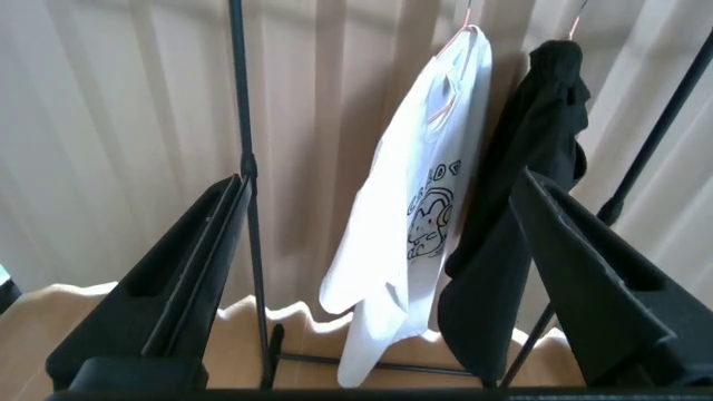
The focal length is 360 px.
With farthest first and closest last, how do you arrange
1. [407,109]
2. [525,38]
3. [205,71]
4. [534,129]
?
[205,71]
[525,38]
[534,129]
[407,109]

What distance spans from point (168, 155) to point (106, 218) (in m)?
0.420

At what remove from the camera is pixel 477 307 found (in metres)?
0.599

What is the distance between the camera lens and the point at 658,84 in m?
0.809

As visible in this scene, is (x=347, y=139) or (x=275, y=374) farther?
(x=275, y=374)

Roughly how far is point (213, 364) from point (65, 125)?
0.875 m

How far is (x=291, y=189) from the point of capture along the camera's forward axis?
1.042m

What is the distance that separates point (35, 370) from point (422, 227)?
1.327m

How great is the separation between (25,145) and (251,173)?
878 mm

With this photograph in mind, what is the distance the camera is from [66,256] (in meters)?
1.387

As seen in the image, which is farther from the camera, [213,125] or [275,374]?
[275,374]

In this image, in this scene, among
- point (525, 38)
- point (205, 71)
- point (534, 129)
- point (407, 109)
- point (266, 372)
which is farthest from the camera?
point (266, 372)

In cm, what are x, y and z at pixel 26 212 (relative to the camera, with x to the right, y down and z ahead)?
(-115.1, 4.5, 125.1)

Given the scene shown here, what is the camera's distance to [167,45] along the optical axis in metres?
0.848

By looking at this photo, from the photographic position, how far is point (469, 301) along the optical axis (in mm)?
610

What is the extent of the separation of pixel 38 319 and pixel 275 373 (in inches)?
35.23

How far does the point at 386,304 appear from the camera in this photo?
64.1cm

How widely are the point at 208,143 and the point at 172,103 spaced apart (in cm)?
13.5

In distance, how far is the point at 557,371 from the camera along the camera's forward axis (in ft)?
4.340

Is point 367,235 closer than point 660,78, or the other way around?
point 367,235

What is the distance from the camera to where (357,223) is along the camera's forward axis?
49.2 cm

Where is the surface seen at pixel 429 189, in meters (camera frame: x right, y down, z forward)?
(0.147, -0.019, 0.722)

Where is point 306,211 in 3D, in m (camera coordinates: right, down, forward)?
(-0.145, 0.034, 1.089)
